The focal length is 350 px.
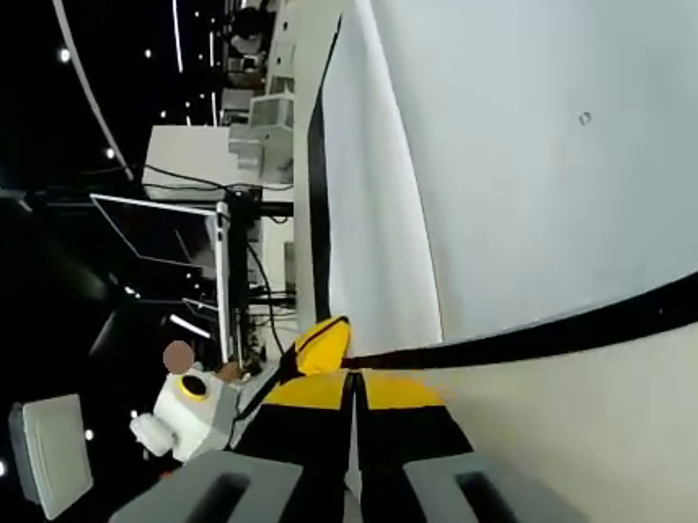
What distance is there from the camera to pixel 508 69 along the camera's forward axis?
7.2 centimetres

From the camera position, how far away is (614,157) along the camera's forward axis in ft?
0.156

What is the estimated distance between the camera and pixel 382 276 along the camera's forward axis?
17.6cm

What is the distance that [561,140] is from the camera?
0.060m

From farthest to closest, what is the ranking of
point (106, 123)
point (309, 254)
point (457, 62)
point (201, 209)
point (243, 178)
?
point (243, 178)
point (106, 123)
point (201, 209)
point (309, 254)
point (457, 62)

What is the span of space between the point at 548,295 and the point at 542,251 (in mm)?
10

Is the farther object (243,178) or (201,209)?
(243,178)

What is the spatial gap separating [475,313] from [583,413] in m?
0.044

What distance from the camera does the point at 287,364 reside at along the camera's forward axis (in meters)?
0.268

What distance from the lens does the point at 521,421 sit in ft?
0.283

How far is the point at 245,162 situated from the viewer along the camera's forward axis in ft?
13.013

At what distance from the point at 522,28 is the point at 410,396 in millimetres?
104

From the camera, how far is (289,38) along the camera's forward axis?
2238 mm

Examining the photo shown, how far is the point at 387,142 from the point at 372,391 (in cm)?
11.5

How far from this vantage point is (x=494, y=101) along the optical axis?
0.261 ft

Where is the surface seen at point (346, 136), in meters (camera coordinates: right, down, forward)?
(-0.002, -0.097, 0.256)

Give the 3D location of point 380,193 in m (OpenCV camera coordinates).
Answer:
(0.017, -0.035, 0.176)

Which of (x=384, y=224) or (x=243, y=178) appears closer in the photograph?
(x=384, y=224)

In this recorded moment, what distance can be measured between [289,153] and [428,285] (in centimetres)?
380.6

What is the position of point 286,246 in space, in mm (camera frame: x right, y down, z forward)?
(-385, -87, 2096)

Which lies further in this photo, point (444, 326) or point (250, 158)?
point (250, 158)

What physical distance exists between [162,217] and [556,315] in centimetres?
61.0

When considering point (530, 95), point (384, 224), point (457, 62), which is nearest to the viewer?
point (530, 95)
